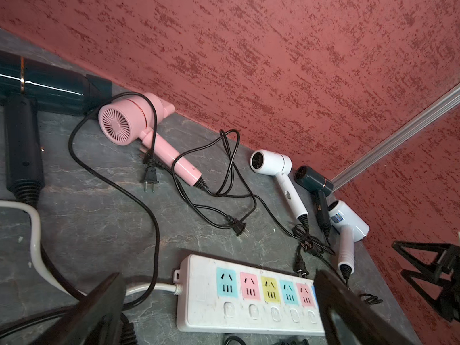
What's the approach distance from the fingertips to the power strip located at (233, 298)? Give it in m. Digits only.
0.100
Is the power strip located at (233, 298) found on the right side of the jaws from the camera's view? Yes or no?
yes
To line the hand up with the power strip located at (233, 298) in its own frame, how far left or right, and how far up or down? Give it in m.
0.020 to the right / 0.177 down
